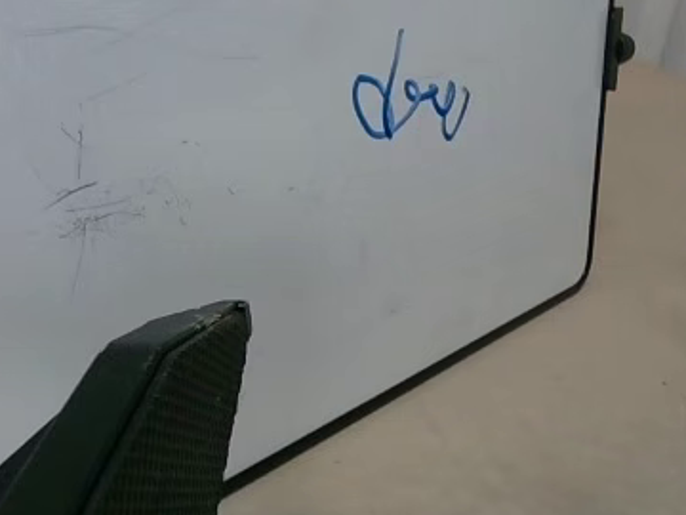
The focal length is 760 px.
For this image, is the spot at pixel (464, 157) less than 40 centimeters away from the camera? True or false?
True
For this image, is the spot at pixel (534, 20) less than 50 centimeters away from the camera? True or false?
True
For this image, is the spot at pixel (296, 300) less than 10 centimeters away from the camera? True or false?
False
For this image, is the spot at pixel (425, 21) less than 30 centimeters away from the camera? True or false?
True
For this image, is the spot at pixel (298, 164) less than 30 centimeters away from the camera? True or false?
True
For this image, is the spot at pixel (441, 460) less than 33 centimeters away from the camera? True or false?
True
